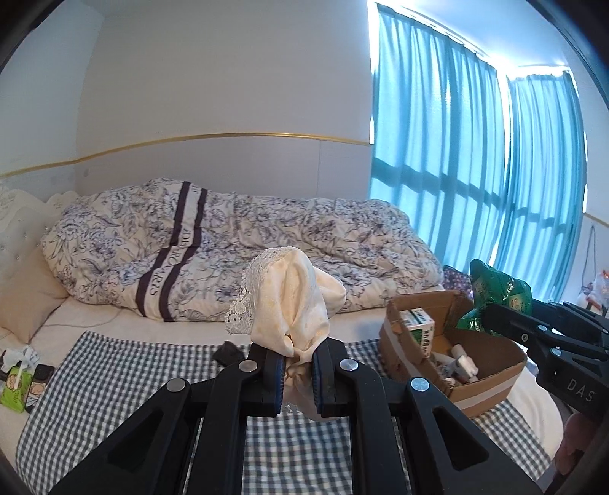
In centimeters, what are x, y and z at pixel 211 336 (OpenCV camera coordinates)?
(-22.0, 19.8, 56.7)

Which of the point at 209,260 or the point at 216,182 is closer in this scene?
the point at 209,260

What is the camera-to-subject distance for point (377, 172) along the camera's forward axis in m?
1.416

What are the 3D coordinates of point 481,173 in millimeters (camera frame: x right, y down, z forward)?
(1625, -766, 1459)

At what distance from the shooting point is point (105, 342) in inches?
17.79

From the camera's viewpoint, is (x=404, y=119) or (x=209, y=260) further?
(x=404, y=119)

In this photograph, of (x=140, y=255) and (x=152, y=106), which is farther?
(x=152, y=106)

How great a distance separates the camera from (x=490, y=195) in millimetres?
1535

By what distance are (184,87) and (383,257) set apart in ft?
4.680

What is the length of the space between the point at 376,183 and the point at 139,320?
1.520 meters

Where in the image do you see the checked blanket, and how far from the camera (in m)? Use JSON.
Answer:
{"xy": [114, 381], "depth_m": 0.358}

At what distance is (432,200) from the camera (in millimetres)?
1504

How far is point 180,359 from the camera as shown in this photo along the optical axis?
472mm

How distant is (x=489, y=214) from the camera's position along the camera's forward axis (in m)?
1.606

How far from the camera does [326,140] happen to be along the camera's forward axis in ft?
4.051

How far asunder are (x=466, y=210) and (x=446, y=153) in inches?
22.01

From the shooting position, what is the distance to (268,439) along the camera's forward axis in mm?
311

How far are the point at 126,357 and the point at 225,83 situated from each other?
1.401 metres
